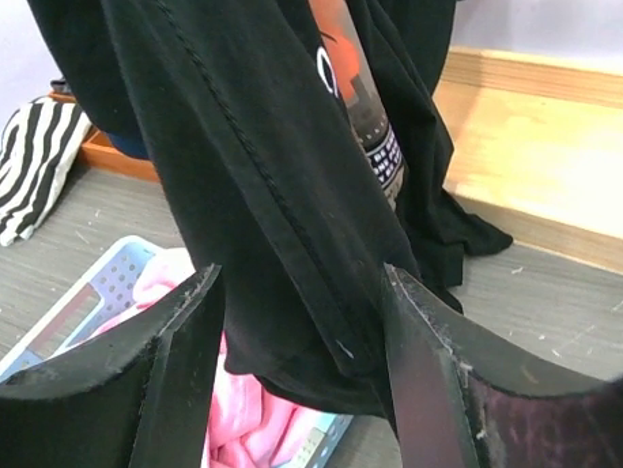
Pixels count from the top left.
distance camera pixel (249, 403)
About 42.2 cm.

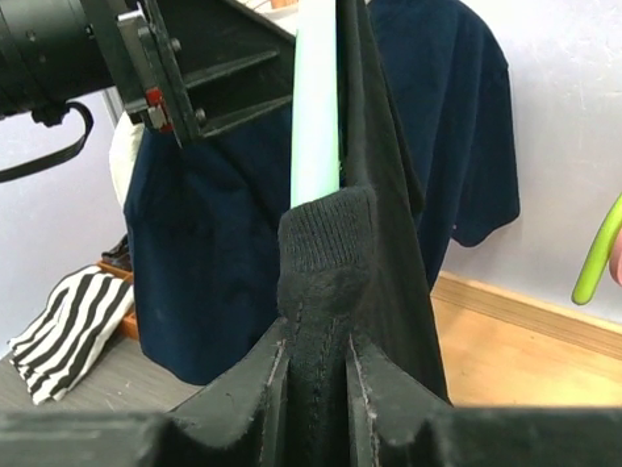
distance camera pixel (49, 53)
About 22.6 cm.

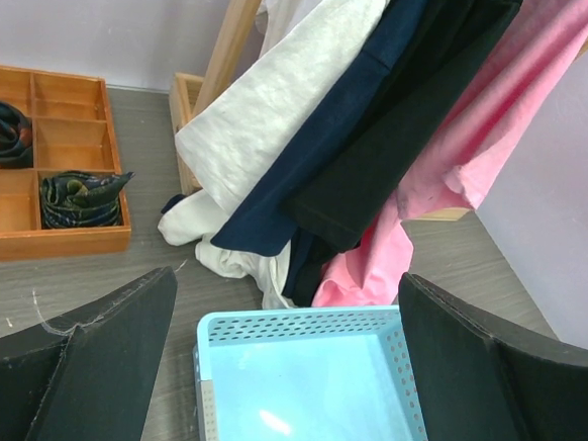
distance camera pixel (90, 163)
About 52.5 cm.

